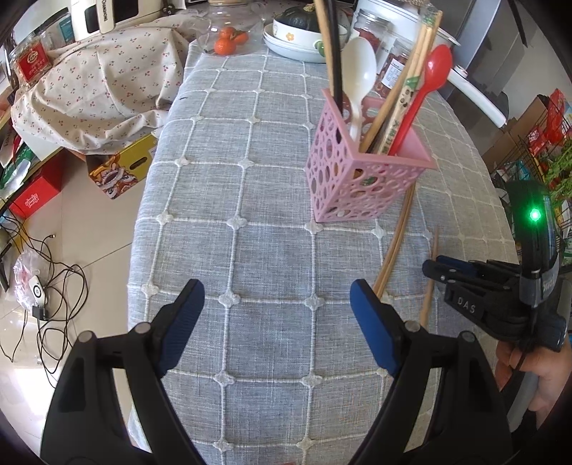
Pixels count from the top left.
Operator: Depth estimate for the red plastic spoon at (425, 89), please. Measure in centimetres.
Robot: 11.9
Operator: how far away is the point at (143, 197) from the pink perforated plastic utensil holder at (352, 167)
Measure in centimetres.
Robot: 20.7
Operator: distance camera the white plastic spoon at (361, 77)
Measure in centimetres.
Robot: 13.4
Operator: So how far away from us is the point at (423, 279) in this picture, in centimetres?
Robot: 19.2
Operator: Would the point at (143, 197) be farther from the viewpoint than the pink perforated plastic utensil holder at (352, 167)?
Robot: yes
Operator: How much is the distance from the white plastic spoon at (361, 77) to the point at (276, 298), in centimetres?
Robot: 19.3
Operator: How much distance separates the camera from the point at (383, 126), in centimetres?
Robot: 15.6
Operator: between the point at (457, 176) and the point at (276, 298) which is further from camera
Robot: point at (457, 176)
